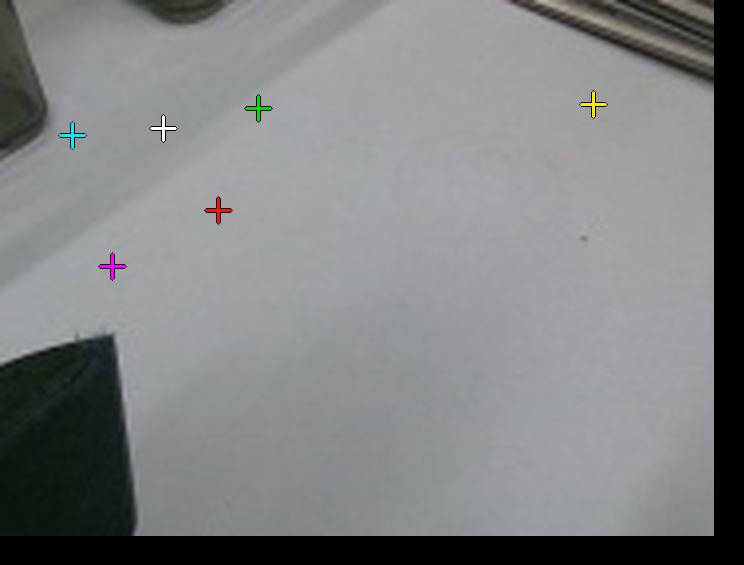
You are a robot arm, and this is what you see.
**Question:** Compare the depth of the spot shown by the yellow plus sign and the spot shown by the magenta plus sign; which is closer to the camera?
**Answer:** spot shown by the magenta plus sign

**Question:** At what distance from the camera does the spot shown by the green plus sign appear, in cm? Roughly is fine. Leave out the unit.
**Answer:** 22

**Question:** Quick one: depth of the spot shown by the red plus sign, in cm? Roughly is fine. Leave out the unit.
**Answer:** 20

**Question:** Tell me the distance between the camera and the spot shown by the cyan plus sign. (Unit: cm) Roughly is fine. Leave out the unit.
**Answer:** 21

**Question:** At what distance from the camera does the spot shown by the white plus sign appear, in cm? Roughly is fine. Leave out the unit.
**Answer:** 21

